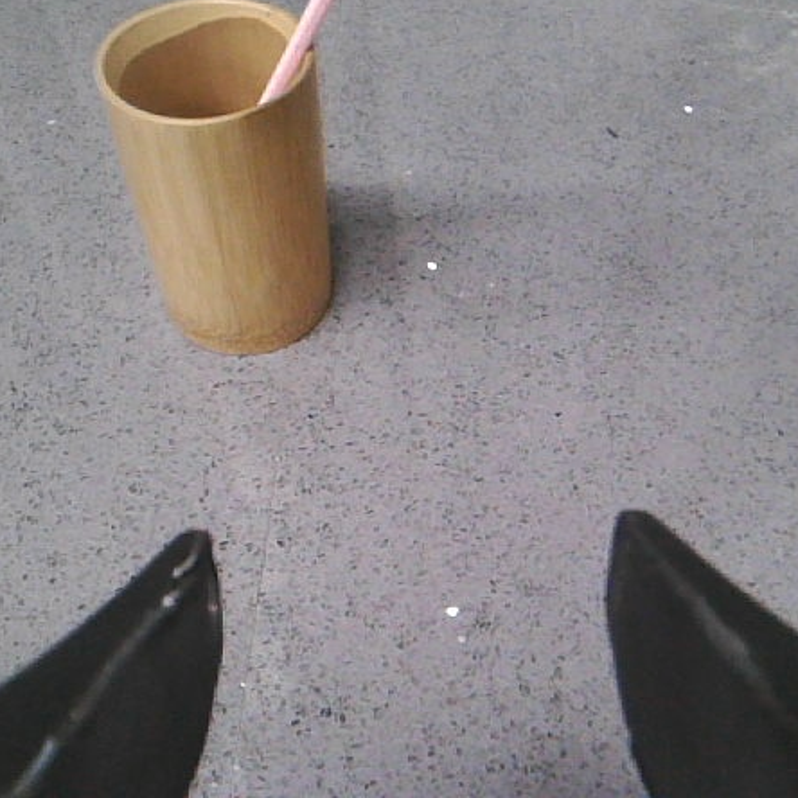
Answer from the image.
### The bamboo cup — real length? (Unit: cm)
14.7 cm.

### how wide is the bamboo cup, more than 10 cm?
No.

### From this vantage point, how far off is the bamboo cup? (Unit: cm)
31.6 cm.

